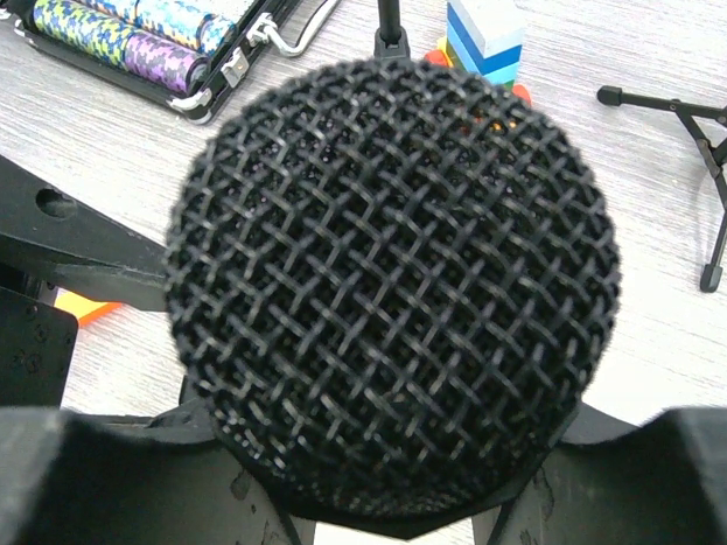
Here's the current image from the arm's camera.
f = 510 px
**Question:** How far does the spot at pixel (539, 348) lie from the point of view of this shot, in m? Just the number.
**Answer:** 0.060

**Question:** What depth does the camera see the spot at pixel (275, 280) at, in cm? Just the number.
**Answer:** 6.3

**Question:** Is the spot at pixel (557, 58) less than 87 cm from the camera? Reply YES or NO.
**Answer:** YES

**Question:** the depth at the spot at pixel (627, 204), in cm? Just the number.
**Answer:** 39.6

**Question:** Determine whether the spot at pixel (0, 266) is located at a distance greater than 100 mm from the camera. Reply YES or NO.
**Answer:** YES

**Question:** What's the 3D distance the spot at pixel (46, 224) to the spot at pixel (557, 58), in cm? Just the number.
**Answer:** 44.6

